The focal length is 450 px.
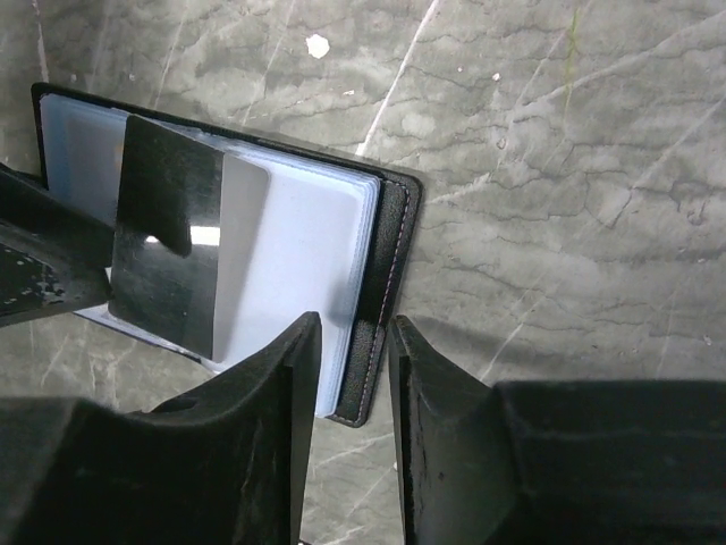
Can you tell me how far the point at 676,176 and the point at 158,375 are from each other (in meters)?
0.22

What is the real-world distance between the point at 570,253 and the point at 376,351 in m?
0.07

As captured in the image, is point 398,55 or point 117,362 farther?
point 117,362

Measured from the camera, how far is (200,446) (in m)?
0.05

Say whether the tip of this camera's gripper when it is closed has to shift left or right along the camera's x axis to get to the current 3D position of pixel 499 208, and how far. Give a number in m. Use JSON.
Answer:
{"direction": "right", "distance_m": 0.042}

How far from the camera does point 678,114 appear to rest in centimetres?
11.4

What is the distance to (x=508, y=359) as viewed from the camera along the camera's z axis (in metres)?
0.15

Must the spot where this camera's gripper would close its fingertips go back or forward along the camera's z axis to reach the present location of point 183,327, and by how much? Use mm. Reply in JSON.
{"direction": "forward", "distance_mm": 32}

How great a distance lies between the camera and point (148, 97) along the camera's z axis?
0.16 meters

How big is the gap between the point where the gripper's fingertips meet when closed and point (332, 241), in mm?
28

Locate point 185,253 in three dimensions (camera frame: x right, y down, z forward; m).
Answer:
(-0.070, -0.006, 0.167)

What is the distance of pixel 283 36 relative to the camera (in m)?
0.14

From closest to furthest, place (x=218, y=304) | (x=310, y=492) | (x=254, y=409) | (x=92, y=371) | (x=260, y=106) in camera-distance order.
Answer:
(x=254, y=409), (x=260, y=106), (x=218, y=304), (x=310, y=492), (x=92, y=371)

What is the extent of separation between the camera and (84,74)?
0.17 metres

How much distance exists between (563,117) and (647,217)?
0.121ft

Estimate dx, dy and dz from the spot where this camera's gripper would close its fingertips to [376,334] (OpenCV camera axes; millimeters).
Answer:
(5, 6, 7)

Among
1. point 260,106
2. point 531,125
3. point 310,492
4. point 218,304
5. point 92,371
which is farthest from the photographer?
point 92,371

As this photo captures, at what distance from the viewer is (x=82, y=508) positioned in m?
0.03

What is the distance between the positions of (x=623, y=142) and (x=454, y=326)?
76mm

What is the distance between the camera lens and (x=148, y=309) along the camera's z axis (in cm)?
18.4

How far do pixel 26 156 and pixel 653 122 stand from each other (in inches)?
9.42

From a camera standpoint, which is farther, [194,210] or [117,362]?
[117,362]

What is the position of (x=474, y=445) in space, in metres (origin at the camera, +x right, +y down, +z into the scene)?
(0.009, 0.015, 0.039)

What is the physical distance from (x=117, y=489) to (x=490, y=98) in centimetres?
12.5

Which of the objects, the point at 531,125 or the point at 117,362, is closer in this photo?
the point at 531,125

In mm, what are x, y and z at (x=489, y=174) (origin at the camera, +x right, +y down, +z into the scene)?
(35, -29, 134)

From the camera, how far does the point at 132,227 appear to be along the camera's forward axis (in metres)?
0.17
